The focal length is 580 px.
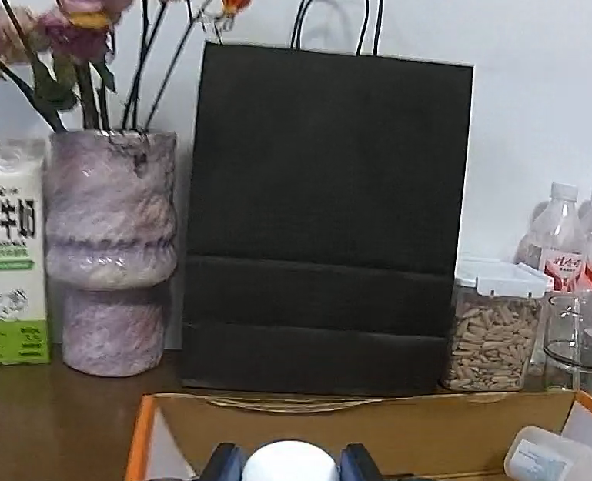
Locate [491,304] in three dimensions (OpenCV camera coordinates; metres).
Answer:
(0.194, 0.060, 0.546)

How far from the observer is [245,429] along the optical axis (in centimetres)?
36.8

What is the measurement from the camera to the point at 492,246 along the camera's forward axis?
652 millimetres

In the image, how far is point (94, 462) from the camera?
0.387m

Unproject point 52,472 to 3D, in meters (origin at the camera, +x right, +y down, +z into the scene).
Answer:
(-0.178, 0.164, 0.366)

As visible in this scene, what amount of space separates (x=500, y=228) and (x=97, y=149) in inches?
17.75

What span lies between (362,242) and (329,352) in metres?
0.109

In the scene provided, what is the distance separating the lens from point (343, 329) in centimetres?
53.9

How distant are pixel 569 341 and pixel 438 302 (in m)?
0.161

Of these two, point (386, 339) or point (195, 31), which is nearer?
point (386, 339)

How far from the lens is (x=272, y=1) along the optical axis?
23.39 inches

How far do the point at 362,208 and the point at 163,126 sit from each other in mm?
239

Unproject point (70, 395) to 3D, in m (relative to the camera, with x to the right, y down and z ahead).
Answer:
(-0.211, 0.140, 0.493)

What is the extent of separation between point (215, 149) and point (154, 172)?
2.44 inches

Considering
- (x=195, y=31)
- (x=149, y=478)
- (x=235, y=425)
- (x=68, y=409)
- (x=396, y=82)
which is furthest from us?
(x=195, y=31)

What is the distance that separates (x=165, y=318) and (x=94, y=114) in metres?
0.226

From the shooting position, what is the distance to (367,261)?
0.532 metres

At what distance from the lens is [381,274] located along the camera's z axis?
0.534m

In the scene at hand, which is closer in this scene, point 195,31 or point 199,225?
point 199,225

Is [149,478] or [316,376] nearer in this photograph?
[149,478]

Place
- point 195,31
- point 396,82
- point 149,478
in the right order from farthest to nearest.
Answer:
point 195,31 > point 396,82 > point 149,478

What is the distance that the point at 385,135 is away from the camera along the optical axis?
517mm

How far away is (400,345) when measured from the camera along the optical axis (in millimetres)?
541
